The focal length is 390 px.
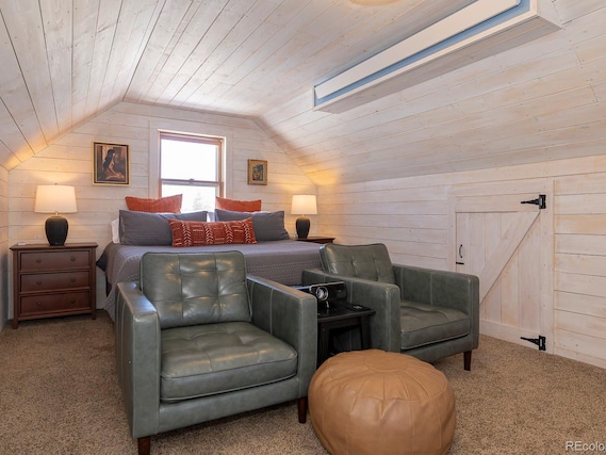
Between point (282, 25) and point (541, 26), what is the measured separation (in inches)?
57.0

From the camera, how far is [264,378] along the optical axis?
1797 millimetres

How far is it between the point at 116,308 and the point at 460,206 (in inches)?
115

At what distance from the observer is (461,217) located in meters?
3.62

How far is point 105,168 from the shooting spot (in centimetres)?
419

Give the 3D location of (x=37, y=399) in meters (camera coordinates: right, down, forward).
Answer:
(-1.47, 0.95, 2.15)

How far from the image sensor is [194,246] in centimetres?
367

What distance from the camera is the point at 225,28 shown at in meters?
2.53

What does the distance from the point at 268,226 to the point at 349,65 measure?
1.89 meters

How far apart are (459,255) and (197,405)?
9.13ft

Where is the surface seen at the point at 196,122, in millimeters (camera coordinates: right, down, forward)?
(-1273, -1259, 4667)

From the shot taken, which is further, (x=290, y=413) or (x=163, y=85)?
(x=163, y=85)

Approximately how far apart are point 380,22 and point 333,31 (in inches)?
12.1

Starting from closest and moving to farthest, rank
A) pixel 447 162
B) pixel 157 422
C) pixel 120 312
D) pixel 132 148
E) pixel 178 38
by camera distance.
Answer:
pixel 157 422 → pixel 120 312 → pixel 178 38 → pixel 447 162 → pixel 132 148

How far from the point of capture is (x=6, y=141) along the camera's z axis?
274cm

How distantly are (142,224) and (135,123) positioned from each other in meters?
1.32

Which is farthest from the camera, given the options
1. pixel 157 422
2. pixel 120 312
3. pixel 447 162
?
pixel 447 162

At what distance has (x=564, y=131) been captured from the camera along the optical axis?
8.81ft

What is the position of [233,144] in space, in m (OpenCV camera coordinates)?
(-0.87, -1.04, 4.91)

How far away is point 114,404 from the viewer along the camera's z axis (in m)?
2.11

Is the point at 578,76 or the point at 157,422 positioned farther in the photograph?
the point at 578,76

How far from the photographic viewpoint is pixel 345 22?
2.47 meters

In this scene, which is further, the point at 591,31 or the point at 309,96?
the point at 309,96
